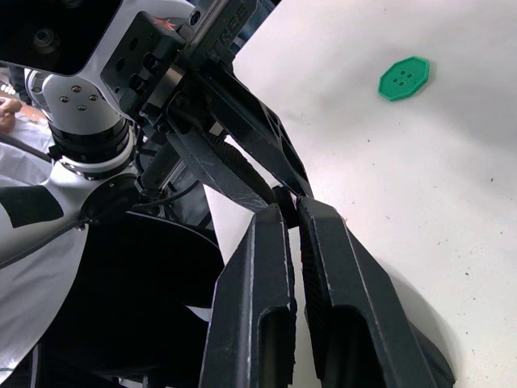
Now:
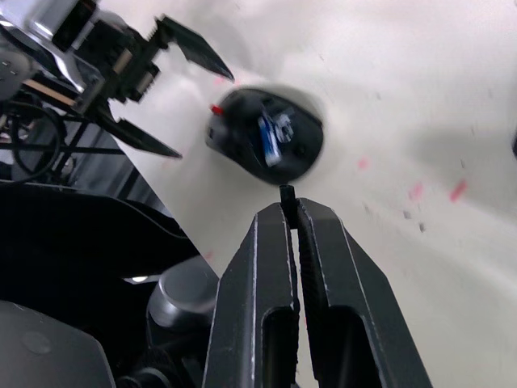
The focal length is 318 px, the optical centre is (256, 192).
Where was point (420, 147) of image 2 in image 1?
out of view
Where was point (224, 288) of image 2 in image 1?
on the gripper
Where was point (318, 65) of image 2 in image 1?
[461, 273]
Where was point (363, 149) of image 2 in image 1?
out of view
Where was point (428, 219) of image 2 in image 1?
out of view
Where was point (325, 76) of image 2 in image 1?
[468, 294]
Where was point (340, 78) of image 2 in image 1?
[490, 311]
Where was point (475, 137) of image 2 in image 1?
out of view
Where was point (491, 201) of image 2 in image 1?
out of view
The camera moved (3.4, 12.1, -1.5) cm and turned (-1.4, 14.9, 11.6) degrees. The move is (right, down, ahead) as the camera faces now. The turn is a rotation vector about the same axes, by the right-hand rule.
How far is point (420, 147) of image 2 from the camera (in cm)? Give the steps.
Same point in image 1: out of view, so can't triangulate
Estimated depth: about 17.7 cm
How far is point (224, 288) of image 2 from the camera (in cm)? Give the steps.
Same point in image 1: it moves with the camera, so can't triangulate
Estimated depth: about 6.5 cm
